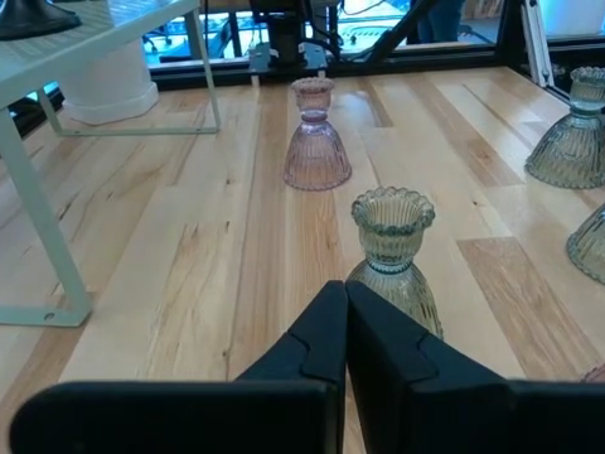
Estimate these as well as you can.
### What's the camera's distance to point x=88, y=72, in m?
Approx. 0.560 m

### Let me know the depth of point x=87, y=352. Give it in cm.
Approx. 25.5 cm

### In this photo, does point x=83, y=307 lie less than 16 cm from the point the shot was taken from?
No

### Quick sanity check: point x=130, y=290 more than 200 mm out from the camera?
Yes

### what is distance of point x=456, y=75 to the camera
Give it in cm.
Approx. 66.3 cm

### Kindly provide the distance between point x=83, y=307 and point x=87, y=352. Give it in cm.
Approx. 3.1 cm

